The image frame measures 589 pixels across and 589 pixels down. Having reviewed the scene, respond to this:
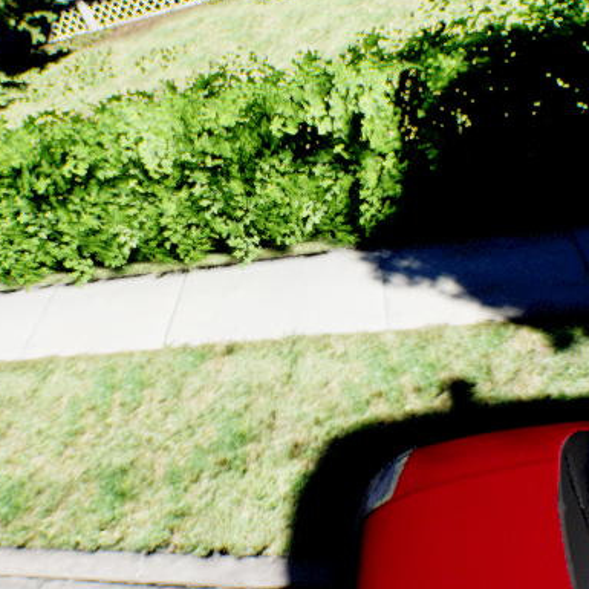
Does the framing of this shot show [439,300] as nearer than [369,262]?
Yes

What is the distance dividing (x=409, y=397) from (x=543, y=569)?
1865mm

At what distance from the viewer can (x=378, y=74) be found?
4.32 m

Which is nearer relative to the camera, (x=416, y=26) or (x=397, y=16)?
(x=416, y=26)

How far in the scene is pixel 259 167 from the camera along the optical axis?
15.3 feet

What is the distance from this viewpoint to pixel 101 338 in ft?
17.1

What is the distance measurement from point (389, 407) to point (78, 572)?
266cm

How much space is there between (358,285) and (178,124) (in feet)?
7.76

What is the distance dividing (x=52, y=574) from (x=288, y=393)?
7.48ft

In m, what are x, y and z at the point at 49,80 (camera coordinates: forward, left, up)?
(12.55, 6.35, 5.52)

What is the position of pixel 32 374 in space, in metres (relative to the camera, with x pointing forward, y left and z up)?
(5.05, 2.79, -0.85)

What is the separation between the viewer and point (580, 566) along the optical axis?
2103 mm

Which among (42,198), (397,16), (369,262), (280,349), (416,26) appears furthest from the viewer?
(397,16)

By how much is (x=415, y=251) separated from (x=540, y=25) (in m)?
2.27

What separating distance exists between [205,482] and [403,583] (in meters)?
1.91

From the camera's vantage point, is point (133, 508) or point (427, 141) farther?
point (427, 141)

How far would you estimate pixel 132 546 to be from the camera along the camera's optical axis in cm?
354

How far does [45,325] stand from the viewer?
5.58 meters

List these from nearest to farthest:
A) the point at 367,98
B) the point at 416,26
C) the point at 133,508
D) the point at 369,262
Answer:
1. the point at 133,508
2. the point at 367,98
3. the point at 369,262
4. the point at 416,26

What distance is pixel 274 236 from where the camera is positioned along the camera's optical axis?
17.7 feet

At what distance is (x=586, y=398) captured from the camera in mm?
3651

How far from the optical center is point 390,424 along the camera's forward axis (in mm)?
3818

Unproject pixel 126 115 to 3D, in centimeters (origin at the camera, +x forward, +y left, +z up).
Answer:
(462, 160, 169)
